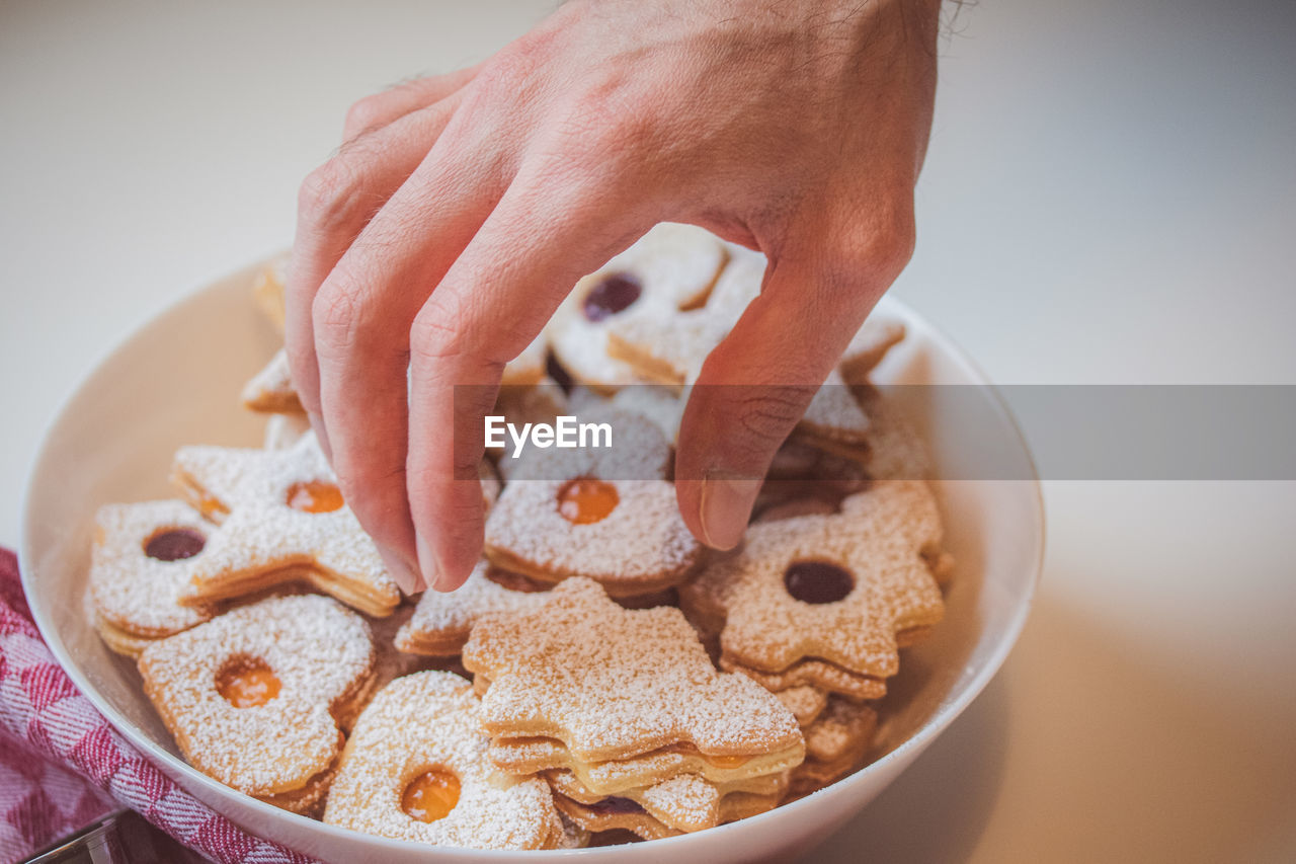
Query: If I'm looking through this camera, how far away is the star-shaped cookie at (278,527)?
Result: 33.7 centimetres
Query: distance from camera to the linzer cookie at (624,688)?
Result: 29.8 centimetres
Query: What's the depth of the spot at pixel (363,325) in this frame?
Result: 28.6 centimetres
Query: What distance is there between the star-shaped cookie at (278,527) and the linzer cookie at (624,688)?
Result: 9.1 centimetres
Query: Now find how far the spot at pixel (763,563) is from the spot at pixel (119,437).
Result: 16.0 centimetres
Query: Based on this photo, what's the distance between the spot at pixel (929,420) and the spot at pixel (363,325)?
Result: 15.2 centimetres
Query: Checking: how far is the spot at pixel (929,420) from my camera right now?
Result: 37.4 centimetres
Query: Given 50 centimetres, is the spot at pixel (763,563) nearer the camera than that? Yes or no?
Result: yes
